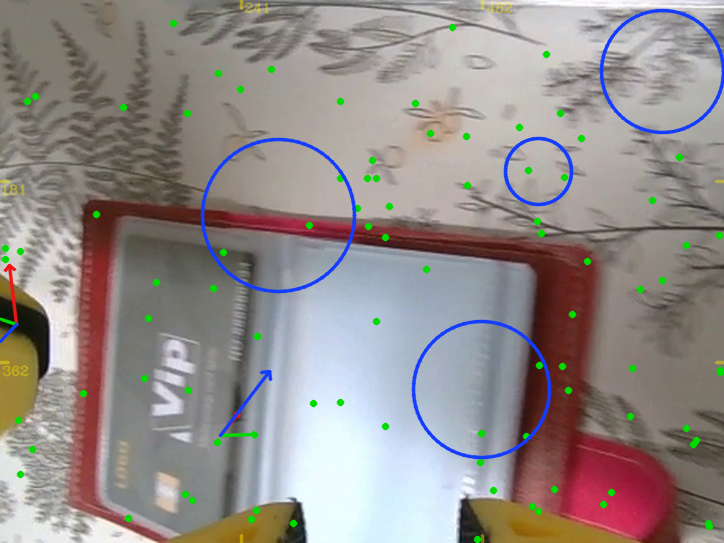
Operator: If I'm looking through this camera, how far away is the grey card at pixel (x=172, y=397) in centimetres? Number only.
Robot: 18.1
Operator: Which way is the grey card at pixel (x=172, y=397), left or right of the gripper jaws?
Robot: left
